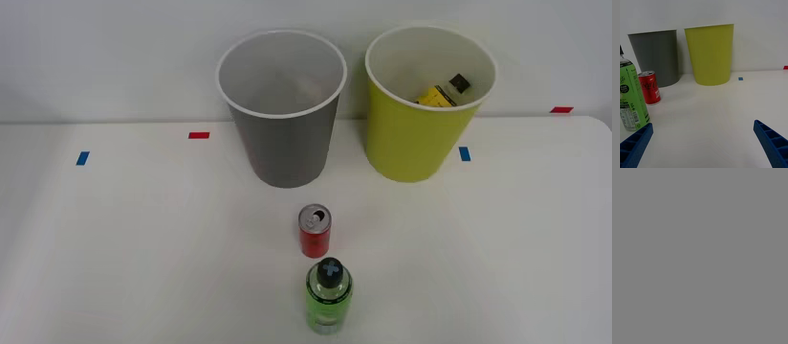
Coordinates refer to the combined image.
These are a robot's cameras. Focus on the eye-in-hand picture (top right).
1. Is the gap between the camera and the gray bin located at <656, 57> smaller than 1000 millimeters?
Yep
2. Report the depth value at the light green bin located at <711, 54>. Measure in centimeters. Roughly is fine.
51 centimeters
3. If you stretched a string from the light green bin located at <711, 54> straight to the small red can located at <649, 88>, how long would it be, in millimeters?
247 millimeters
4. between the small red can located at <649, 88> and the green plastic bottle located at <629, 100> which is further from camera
The small red can
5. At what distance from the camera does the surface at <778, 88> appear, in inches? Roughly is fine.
19 inches
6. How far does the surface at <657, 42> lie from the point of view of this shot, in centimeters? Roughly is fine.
51 centimeters
